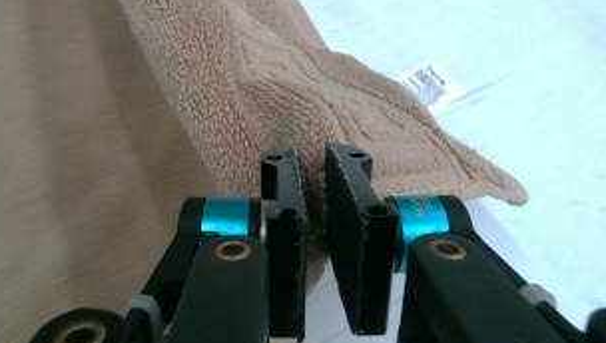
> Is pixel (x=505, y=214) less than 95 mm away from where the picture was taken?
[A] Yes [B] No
[B]
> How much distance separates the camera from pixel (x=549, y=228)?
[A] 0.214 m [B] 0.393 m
[A]
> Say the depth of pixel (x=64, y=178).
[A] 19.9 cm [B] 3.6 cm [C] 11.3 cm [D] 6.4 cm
[A]
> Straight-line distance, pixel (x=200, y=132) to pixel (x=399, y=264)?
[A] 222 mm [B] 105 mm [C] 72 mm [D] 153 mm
[B]
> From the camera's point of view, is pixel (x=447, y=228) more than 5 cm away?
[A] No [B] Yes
[B]
